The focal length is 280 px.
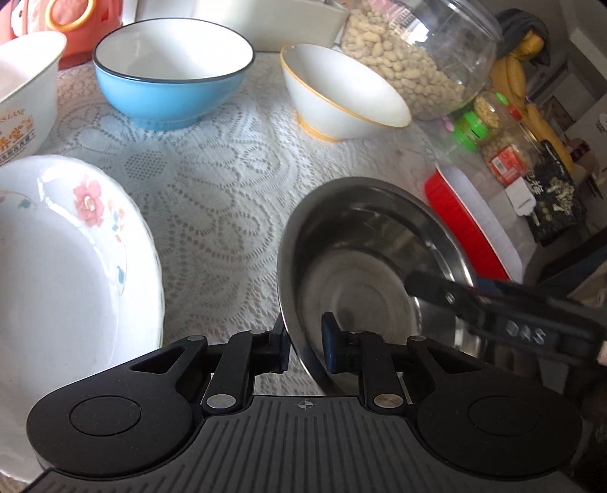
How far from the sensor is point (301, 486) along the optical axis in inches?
1.43

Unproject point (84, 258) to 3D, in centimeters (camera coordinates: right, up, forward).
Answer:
(-13.3, -0.5, 13.3)

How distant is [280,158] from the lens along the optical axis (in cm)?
24.9

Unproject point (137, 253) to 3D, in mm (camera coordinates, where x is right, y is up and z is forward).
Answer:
(-86, -2, 129)

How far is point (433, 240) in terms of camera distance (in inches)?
7.64

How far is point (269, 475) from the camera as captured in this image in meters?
0.039

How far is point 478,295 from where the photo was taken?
0.130m

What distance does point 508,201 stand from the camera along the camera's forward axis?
50.6cm

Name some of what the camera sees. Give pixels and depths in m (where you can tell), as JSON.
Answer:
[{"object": "flowered plate", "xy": [68, 266], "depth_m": 0.128}, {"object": "blue bowl", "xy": [173, 72], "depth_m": 0.224}, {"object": "yellow-rimmed bowl", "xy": [342, 95], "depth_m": 0.312}, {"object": "steel bowl", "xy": [364, 266], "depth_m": 0.195}, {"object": "lace-covered worktop", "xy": [213, 197]}]

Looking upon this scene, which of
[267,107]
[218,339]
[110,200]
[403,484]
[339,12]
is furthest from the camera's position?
[339,12]

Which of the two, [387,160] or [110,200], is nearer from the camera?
[110,200]

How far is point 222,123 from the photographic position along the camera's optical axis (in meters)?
0.241

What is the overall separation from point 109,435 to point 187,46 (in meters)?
0.301

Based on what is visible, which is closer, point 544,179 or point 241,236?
point 241,236

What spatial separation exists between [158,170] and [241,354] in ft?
0.559

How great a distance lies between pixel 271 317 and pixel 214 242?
0.063m

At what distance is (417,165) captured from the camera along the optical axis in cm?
34.1

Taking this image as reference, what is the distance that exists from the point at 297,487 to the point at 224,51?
0.977 ft
